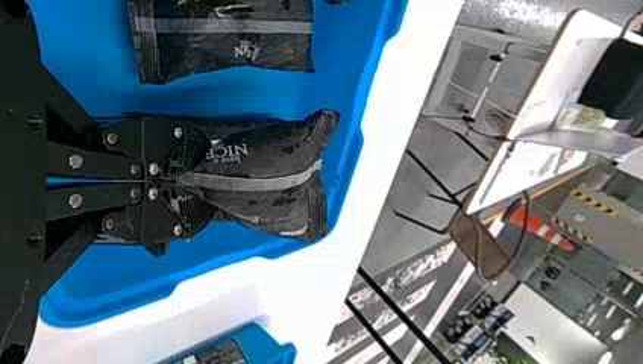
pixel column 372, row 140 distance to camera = 0.43 meters
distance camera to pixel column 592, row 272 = 8.63 meters
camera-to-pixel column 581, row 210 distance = 6.62 meters
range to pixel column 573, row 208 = 6.69 meters
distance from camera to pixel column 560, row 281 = 8.81 meters
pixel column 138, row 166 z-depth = 0.14 meters
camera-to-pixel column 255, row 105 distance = 0.29 meters
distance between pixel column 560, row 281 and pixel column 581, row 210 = 3.28 meters
